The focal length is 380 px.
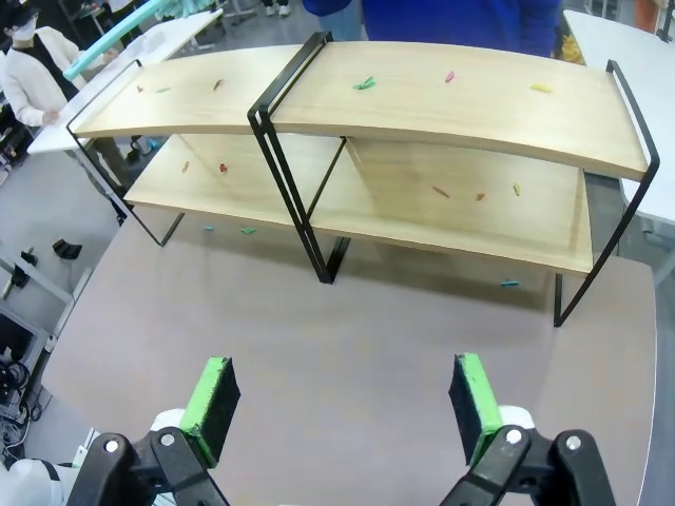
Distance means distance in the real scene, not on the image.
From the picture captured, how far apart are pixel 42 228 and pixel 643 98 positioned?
12.435ft

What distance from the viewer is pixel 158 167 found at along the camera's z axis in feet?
2.297

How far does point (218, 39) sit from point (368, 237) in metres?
3.971

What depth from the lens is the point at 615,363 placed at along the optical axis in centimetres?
47.7

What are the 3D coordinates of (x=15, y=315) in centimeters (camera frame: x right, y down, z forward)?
(-177.7, 30.8, 152.8)

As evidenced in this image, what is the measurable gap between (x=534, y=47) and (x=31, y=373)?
2693mm

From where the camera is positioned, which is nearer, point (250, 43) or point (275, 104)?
point (275, 104)

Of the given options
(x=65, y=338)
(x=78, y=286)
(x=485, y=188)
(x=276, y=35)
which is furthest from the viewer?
(x=276, y=35)

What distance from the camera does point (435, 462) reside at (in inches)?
18.62

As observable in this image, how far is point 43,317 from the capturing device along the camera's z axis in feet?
6.408

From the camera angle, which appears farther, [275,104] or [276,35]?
[276,35]

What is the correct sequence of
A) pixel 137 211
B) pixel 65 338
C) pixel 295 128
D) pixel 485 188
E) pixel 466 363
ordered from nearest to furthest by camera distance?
pixel 466 363 → pixel 295 128 → pixel 485 188 → pixel 65 338 → pixel 137 211

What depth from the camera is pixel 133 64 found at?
1.961ft

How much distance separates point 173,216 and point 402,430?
687 millimetres

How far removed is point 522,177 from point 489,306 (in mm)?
212

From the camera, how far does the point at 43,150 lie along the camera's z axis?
1.318 m

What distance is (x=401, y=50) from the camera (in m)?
0.425

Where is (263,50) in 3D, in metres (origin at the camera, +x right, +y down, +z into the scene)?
(-0.112, -0.312, 0.500)

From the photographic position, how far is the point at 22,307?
2.062 metres

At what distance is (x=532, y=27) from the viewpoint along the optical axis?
642 millimetres

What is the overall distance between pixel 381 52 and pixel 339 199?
220mm

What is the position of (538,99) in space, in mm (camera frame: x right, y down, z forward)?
(209, -168, 335)

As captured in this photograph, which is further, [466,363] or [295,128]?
[295,128]
